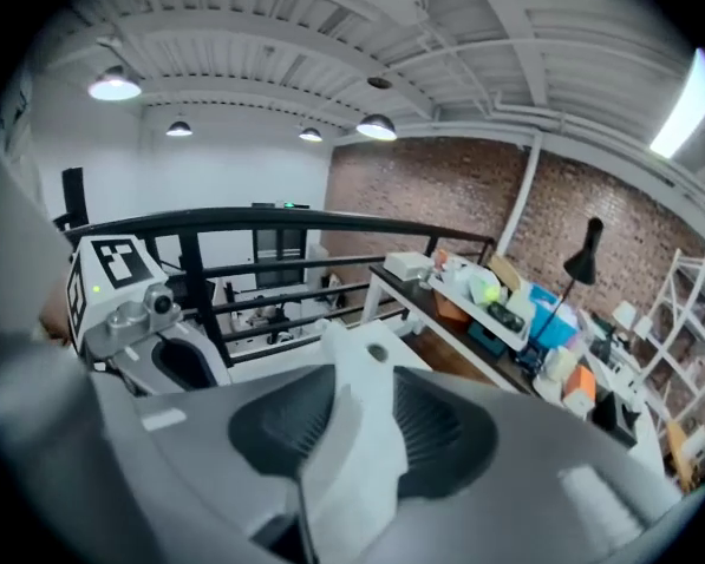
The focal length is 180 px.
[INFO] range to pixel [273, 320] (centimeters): 456
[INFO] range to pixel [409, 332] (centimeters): 159
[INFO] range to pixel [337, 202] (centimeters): 537
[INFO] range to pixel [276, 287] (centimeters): 663
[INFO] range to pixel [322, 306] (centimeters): 640
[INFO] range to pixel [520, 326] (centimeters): 41
